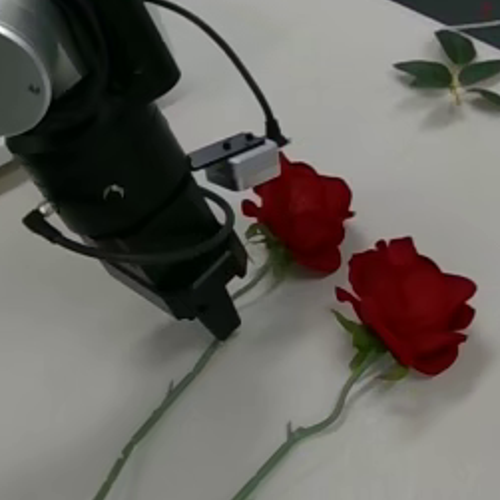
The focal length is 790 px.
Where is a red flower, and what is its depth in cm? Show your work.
Location: (421, 315)
Opposite edges: (350, 263), (463, 341)
Size in pixels = sqrt((463 - 350)**2 + (341 - 263)**2) = 137 px
Real size ~ 8.7 cm
Distance = focal length * real size / size in pixels = 790 * 8.7 / 137 = 50.2 cm
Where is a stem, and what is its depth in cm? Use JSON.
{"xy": [295, 439], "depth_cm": 50.0}
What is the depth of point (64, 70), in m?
0.40
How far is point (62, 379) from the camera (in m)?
0.58
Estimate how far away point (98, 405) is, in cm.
55.8
